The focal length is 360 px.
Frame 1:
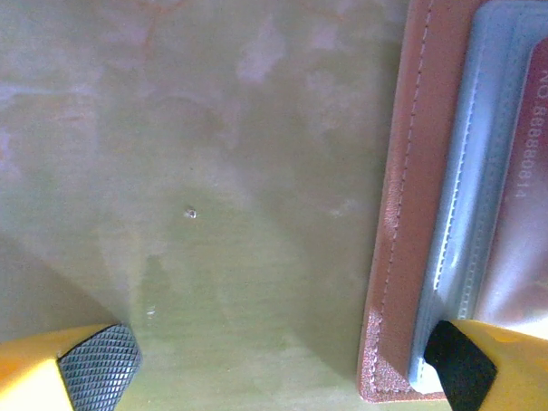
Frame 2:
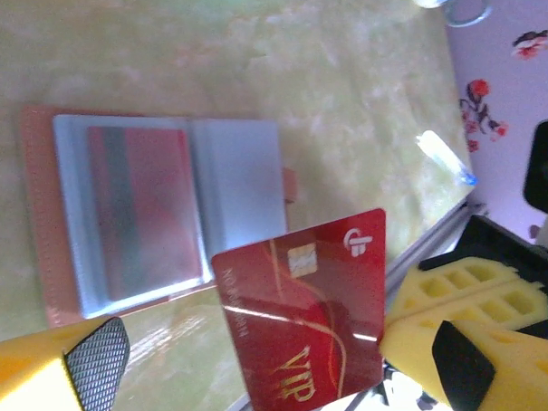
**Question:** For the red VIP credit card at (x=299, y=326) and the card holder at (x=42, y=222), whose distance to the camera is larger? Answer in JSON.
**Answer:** {"value": "card holder"}

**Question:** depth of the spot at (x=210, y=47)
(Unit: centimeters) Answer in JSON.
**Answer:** {"value_cm": 23.3}

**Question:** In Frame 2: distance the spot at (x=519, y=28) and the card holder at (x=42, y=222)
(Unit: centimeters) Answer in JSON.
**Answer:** {"value_cm": 63.8}

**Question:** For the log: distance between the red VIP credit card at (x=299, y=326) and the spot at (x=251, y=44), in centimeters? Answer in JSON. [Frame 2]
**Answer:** {"value_cm": 21.4}

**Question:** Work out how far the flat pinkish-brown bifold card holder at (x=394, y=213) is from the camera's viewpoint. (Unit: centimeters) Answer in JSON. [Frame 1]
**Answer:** {"value_cm": 8.7}

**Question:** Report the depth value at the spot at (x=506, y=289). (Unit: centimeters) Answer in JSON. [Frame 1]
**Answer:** {"value_cm": 8.4}

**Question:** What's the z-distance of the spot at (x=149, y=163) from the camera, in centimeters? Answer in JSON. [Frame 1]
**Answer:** {"value_cm": 8.1}

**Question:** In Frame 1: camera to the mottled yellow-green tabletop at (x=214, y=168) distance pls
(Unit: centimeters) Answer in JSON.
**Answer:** {"value_cm": 8.2}

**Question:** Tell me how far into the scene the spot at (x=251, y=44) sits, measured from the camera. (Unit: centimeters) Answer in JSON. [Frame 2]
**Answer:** {"value_cm": 25.9}

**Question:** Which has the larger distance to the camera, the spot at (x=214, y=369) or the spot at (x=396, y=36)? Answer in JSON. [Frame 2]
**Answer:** {"value": "spot at (x=396, y=36)"}

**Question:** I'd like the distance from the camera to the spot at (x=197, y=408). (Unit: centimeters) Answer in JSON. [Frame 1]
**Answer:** {"value_cm": 9.6}

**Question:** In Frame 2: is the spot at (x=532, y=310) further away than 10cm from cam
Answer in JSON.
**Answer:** {"value": true}

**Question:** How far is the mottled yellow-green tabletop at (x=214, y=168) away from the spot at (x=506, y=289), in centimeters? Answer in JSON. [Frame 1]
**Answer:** {"value_cm": 7.5}

